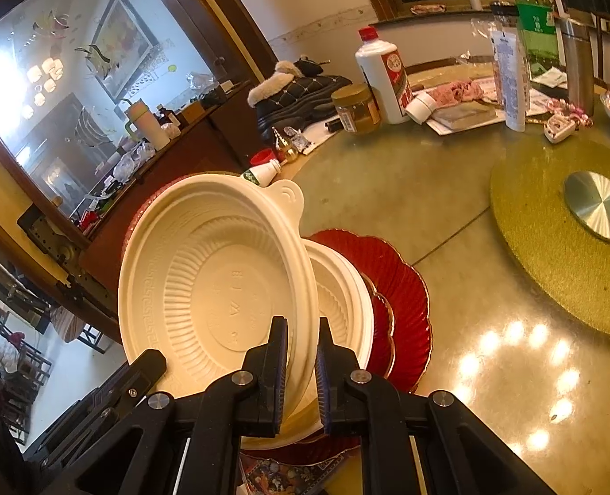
Quick one: the point at [96, 69] or the point at [260, 297], which is farther out from the camera? Answer: The point at [96, 69]
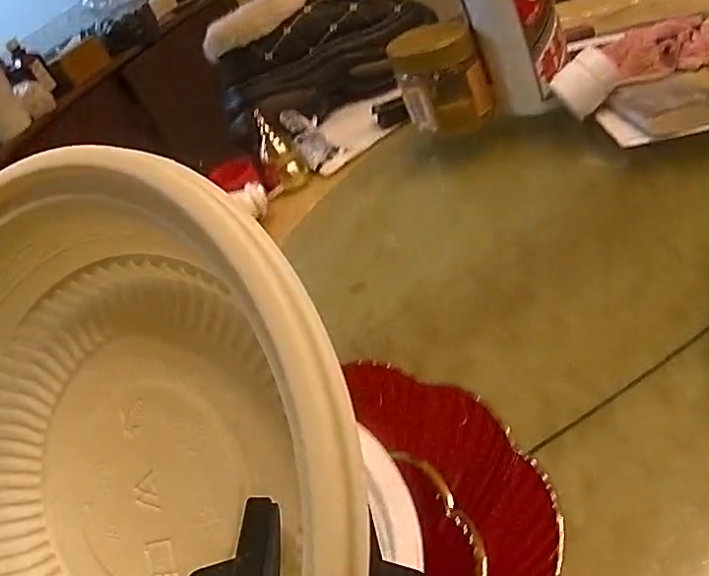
Quick one: the point at [389, 215] or the point at [669, 120], which is farther out from the camera? Answer: The point at [389, 215]
